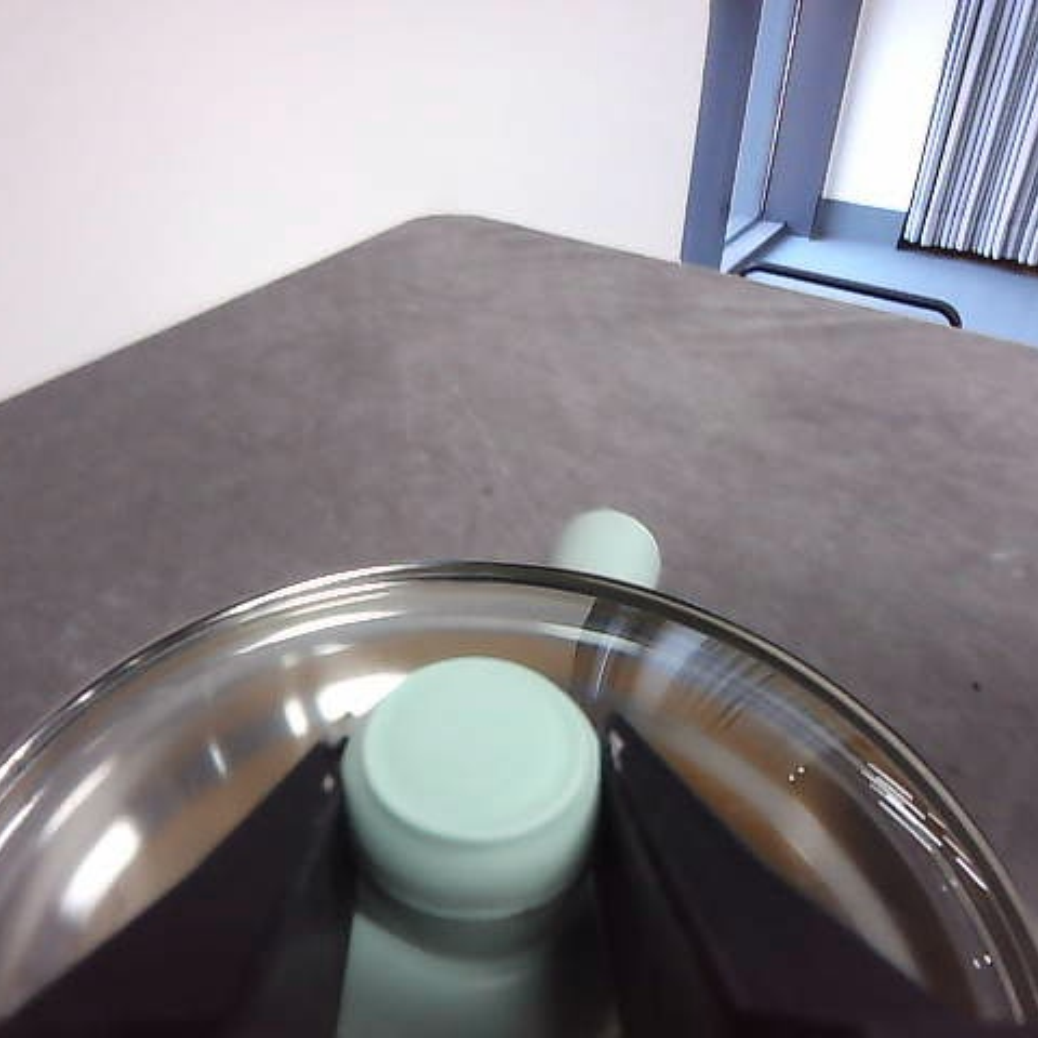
Input: Which should a helper touch first if told to work through the objects from left to right in this photo, the mint-green knob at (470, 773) or the lid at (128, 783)?
Output: the lid
Input: If the camera had to dodge the lid, which way should it dodge, left or right?
Output: right
Input: In the OpenGL convention, where the camera looks down the negative z axis, which object has the more negative z value, the mint-green knob or the lid?
Output: the lid
